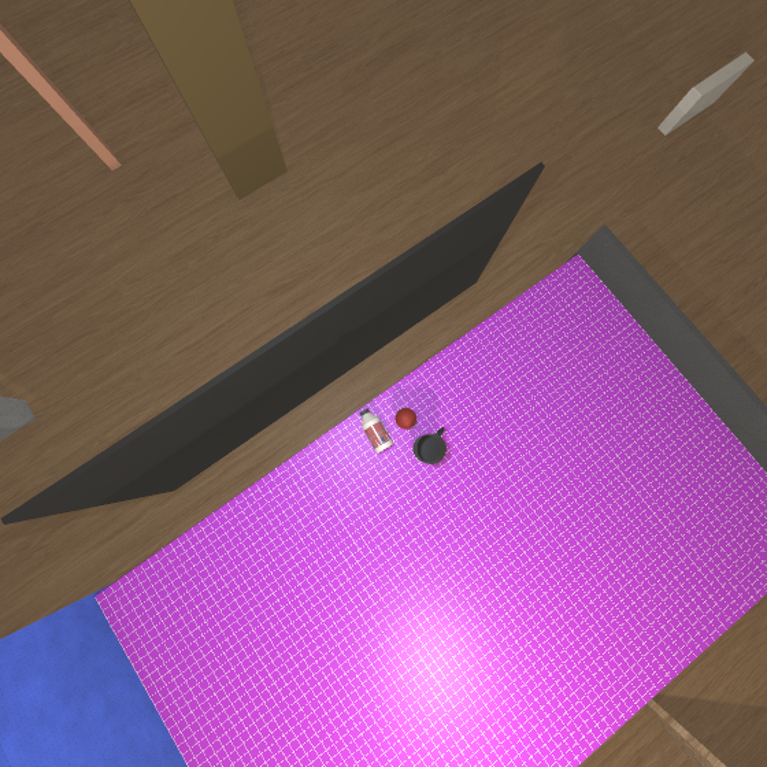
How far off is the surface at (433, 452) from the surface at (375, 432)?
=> 199 mm
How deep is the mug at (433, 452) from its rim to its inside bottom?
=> 101 mm
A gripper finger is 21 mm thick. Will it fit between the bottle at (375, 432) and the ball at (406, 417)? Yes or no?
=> Yes
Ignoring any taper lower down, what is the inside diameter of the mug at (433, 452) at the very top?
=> 85 mm
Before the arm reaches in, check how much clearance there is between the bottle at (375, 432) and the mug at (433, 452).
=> 64 mm
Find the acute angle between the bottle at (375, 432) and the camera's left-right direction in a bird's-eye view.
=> 60°
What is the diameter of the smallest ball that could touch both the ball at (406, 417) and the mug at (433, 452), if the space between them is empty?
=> 38 mm
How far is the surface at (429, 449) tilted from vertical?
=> 89°
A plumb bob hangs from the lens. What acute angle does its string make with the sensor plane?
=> 80°
